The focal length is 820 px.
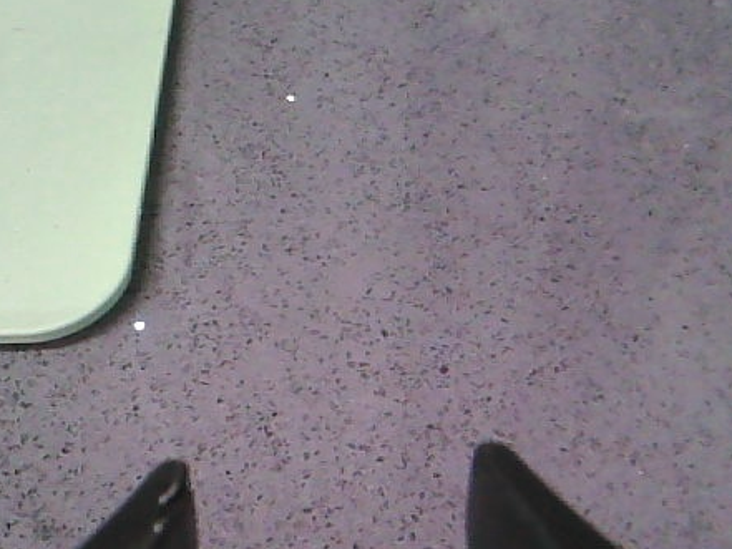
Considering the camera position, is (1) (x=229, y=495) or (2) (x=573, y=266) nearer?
(1) (x=229, y=495)

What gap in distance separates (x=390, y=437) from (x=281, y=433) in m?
0.038

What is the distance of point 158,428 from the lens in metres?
0.286

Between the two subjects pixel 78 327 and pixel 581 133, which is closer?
pixel 78 327

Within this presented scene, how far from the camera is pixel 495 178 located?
1.195 feet

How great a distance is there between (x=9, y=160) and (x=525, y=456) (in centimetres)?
25.9

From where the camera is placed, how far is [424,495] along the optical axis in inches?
10.73

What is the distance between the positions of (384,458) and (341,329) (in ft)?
0.183

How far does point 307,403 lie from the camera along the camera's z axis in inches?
11.54

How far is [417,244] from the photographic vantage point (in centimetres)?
34.0

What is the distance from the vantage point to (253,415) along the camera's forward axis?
0.290 metres

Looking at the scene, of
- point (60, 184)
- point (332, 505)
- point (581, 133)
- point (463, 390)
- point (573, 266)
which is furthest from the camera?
point (581, 133)

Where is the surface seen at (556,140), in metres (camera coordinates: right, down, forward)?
(0.087, -0.061, 0.379)

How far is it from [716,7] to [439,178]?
194mm

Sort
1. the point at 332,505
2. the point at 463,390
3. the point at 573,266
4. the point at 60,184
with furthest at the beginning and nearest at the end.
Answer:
1. the point at 60,184
2. the point at 573,266
3. the point at 463,390
4. the point at 332,505

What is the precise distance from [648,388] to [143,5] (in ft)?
1.053

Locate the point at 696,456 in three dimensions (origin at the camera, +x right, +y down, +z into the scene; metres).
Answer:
(0.111, 0.062, 0.283)

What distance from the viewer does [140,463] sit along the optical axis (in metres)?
0.278

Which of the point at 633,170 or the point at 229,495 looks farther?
the point at 633,170

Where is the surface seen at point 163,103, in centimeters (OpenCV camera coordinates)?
(-9.8, -8.3, 39.5)

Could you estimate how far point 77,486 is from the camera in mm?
273

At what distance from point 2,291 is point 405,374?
16.3 centimetres

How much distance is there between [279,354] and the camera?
0.306 meters
